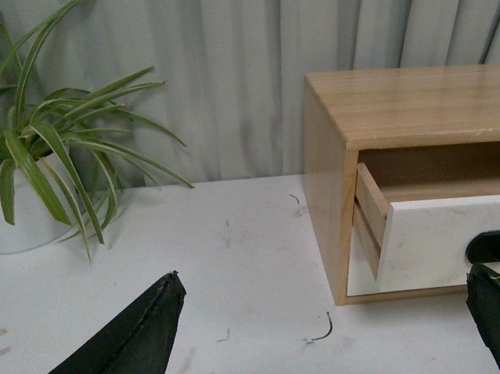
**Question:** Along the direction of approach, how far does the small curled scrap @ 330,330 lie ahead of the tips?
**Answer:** The small curled scrap @ 330,330: 180 mm.

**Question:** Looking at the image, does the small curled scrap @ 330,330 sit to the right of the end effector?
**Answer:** yes

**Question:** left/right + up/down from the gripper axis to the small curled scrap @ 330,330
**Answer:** It's 43 mm to the right and 251 mm down in the gripper's frame.

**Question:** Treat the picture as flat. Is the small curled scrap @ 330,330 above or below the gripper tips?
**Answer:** The small curled scrap @ 330,330 appears below the gripper tips in the picture.

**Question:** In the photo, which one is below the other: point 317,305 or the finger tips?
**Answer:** Point 317,305 appears below the finger tips in the photo.

